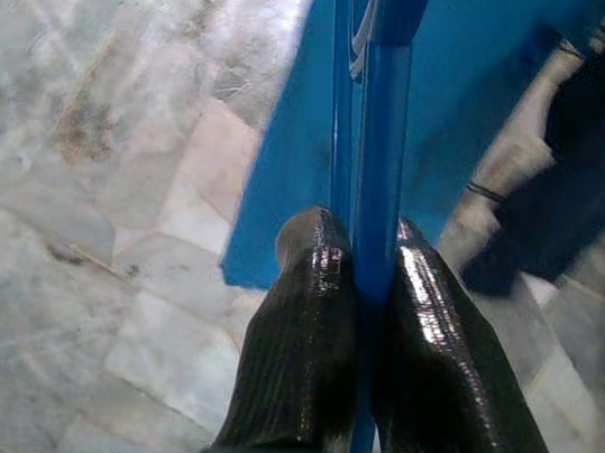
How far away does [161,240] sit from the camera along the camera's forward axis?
94.0cm

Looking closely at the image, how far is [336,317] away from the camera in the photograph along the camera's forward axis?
61mm

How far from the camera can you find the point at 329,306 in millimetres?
62

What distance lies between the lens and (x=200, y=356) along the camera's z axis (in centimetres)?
85.1

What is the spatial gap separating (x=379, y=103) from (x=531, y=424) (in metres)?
0.048

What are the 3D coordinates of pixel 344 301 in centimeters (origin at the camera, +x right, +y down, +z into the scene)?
(0.6, 1.0, 6.4)

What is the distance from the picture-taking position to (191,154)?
1049 mm

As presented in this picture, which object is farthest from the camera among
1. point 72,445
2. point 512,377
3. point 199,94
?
point 199,94

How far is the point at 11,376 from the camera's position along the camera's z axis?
0.816 m

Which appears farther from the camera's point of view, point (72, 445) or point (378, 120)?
point (72, 445)

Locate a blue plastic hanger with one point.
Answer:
[381, 109]

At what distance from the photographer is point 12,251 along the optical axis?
902 mm

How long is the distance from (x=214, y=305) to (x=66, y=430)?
31.2 cm

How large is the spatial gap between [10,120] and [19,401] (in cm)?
62.2

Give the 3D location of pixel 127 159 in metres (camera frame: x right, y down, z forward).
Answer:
(-0.393, -0.150, 1.022)

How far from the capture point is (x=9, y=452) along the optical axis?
0.770 meters

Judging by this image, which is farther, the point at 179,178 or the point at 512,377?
the point at 179,178

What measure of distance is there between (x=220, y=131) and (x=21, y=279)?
0.515m
